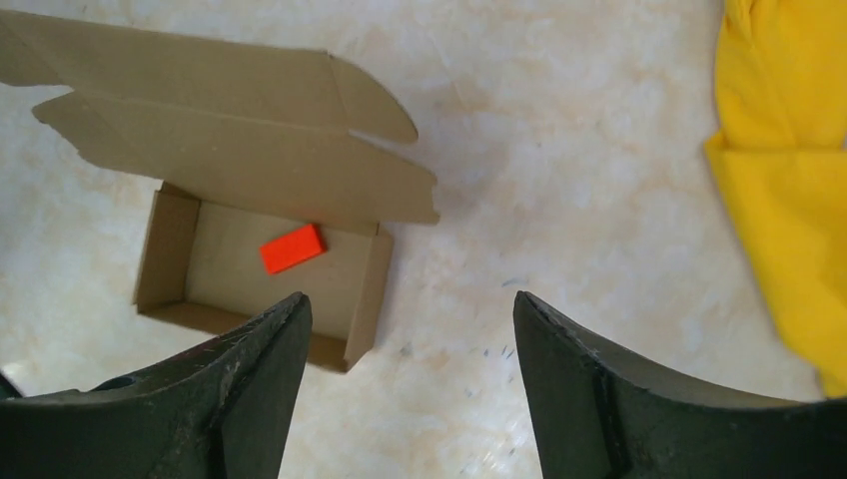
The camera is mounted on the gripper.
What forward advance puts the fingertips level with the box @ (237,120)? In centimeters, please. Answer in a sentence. Only counting the approach direction, the box @ (237,120) is forward of the fingertip plane by 12.0 cm.
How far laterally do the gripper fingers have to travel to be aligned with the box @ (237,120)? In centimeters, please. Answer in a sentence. The left-right offset of the box @ (237,120) with respect to the end effector is 9.7 cm left.
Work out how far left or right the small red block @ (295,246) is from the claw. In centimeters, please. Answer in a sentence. Relative to the jaws, the side-to-side position of the small red block @ (295,246) is 9.9 cm left.
